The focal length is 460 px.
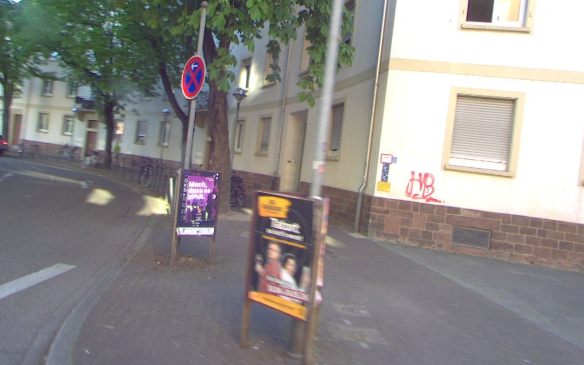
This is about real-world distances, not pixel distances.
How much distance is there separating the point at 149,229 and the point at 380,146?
5475mm

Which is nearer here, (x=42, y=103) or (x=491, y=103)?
(x=491, y=103)

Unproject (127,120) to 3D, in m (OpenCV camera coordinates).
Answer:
(-12.29, -4.45, 33.25)

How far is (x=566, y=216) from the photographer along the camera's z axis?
413 inches

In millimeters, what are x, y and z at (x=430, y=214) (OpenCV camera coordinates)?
(3029, 679, 10710)

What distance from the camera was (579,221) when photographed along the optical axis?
10474mm

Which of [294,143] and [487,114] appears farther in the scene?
[294,143]

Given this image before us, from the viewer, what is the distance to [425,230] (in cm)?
1072

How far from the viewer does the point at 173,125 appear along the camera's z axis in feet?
96.8

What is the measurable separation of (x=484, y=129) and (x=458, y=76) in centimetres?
127

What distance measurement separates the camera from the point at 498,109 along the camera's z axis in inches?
422

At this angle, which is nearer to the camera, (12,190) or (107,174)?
(12,190)

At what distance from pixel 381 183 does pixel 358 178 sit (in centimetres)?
124

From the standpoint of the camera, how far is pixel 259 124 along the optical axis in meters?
21.0

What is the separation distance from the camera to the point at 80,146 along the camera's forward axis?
118ft

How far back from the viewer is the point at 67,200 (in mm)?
11371

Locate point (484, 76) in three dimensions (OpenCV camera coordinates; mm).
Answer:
(4160, -2249, 10600)

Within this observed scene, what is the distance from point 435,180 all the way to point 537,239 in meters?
2.32

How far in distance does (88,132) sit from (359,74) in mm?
29550

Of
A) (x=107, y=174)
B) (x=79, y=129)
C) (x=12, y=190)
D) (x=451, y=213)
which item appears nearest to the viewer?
(x=451, y=213)

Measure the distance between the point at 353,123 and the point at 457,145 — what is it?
285cm

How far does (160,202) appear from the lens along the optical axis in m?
13.5

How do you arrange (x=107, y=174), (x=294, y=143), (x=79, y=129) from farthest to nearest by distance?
(x=79, y=129) > (x=107, y=174) > (x=294, y=143)
